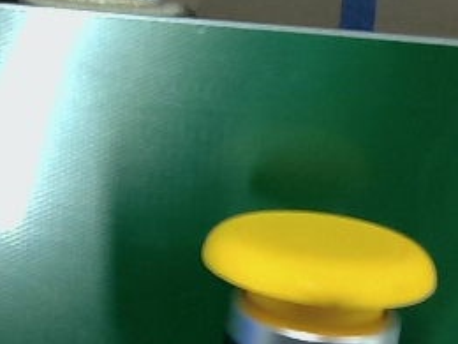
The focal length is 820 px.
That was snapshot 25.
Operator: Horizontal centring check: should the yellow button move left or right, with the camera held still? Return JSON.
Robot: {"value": "left"}
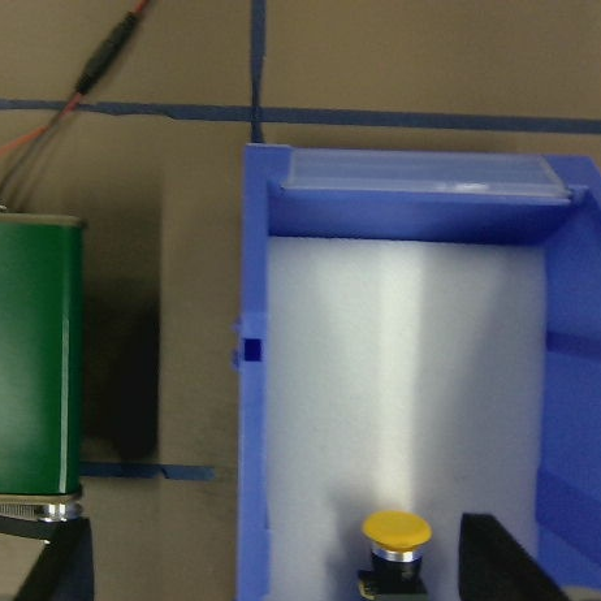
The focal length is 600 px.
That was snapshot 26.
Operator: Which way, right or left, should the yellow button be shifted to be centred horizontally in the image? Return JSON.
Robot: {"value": "left"}
